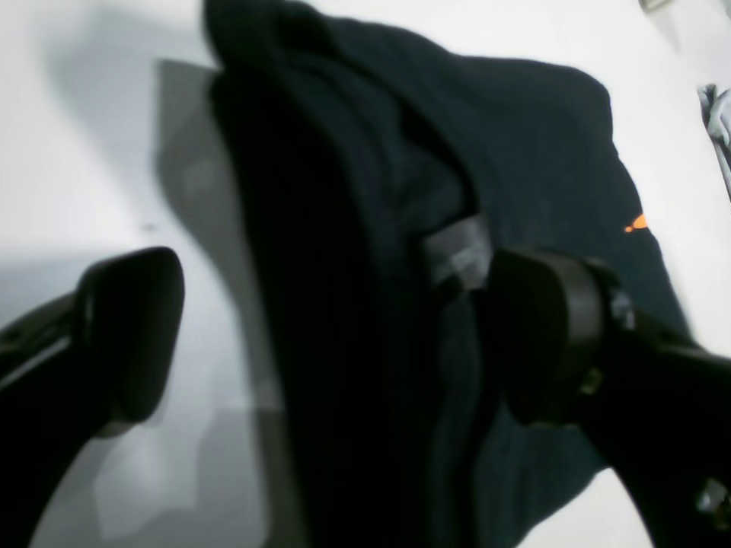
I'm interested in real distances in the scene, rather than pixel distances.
Operator: Any idea how far point <190, 219> is from point <173, 510>?
Robot: ~8.0 cm
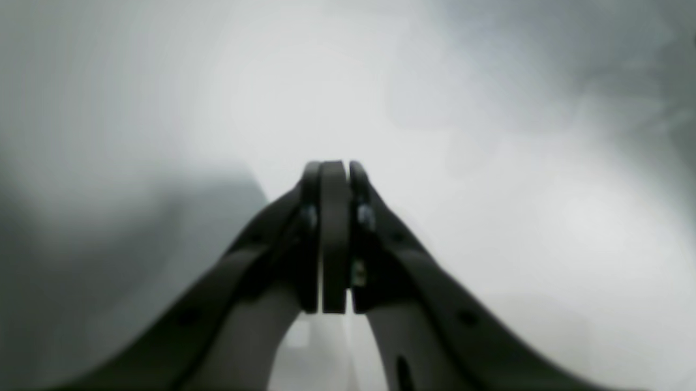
Operator: Any idea how far point <644, 310> is from point <596, 277>?
Robot: ~2.2 cm
